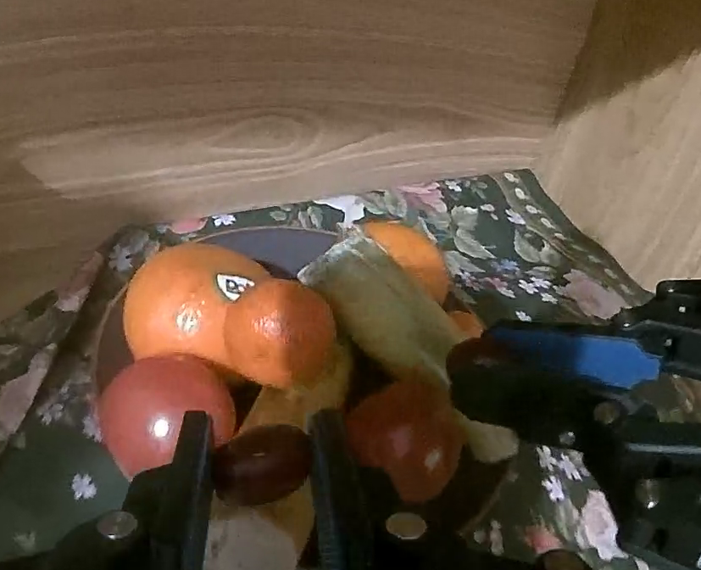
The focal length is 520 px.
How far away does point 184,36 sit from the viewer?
0.24 meters

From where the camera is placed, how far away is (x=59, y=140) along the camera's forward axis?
0.24 meters

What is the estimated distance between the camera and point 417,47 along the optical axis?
1.063 ft

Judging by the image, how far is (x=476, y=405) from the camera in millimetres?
147

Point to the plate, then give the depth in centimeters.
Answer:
(264, 243), 28.6 centimeters

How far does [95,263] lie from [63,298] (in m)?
0.03

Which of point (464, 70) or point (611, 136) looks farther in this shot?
point (611, 136)

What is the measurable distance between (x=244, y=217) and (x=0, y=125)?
0.514ft

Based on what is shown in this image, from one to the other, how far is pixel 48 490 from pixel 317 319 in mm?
124

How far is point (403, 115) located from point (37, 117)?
244mm

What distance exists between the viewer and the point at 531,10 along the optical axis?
0.35 m

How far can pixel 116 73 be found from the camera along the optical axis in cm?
23.4

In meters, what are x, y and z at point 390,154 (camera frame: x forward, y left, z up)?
(0.380, -0.031, 0.096)

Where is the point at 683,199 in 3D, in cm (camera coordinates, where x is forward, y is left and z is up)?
(35.5, -27.3, 6.8)

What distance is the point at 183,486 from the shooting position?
8.8 cm

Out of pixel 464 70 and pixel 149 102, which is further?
pixel 464 70

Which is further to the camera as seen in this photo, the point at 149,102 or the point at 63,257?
the point at 63,257

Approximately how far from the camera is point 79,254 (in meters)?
0.28
